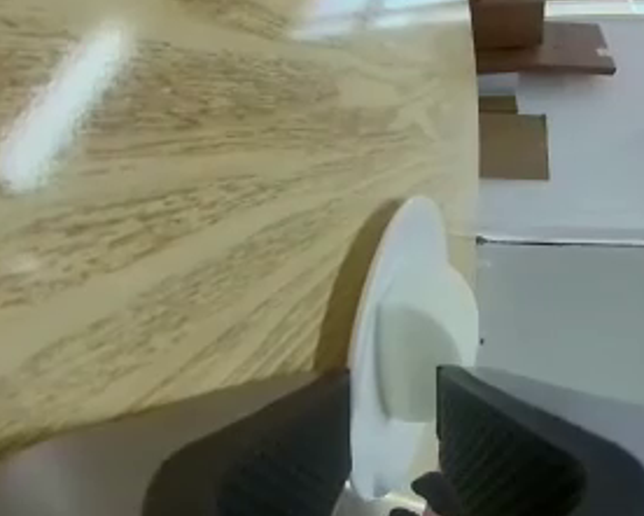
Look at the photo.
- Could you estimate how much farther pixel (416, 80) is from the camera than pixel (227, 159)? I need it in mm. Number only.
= 102
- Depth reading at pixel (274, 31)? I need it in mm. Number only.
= 80
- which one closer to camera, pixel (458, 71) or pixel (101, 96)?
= pixel (101, 96)
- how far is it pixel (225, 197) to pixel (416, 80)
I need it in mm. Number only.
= 153
